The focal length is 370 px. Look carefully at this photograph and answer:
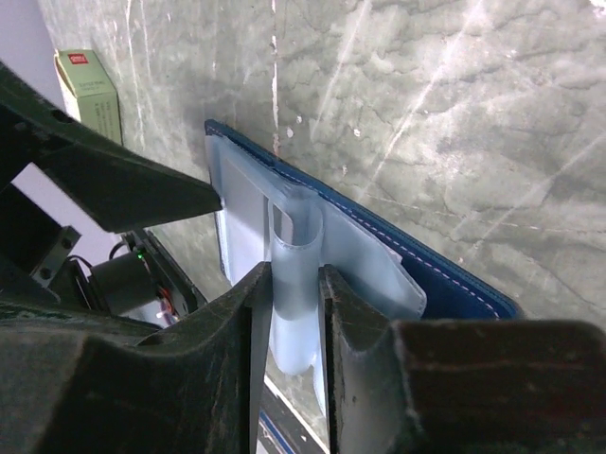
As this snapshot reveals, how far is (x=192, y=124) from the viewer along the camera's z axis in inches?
8.43

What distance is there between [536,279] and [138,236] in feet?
1.39

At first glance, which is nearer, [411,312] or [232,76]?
[411,312]

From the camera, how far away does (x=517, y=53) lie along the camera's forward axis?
0.241 feet

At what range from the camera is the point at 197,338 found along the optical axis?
0.07 meters

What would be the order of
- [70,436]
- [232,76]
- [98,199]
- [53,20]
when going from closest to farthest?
1. [70,436]
2. [232,76]
3. [98,199]
4. [53,20]

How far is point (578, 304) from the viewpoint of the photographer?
8.1 centimetres

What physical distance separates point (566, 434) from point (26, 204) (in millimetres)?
224

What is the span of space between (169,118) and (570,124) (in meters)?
0.23

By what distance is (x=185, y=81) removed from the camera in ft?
0.66

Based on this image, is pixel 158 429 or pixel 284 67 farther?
pixel 284 67

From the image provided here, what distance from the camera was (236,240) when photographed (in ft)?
0.65

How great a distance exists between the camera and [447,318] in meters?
0.11

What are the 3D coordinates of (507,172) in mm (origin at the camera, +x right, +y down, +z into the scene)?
(44, -12, 84)

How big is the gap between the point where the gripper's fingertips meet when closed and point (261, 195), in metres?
0.04

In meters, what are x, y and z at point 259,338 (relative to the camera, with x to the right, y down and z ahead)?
(-0.015, 0.033, 0.108)

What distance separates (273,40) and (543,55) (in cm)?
9.0

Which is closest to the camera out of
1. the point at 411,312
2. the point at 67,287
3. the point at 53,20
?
the point at 411,312

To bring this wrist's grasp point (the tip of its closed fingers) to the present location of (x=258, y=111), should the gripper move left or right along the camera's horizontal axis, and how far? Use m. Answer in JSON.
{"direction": "left", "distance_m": 0.018}

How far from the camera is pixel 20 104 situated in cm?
15.9

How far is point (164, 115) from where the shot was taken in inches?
9.65

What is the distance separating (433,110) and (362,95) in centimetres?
2.4

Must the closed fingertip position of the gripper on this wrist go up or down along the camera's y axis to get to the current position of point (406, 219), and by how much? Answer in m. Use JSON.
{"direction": "up", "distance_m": 0.018}

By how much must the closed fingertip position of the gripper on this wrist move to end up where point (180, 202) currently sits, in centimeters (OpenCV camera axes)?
(-6.2, -2.8, 3.6)

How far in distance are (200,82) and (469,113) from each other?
14.4 centimetres

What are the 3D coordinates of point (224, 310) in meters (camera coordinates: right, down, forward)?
(-0.021, 0.022, 0.093)

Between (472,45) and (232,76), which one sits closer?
(472,45)
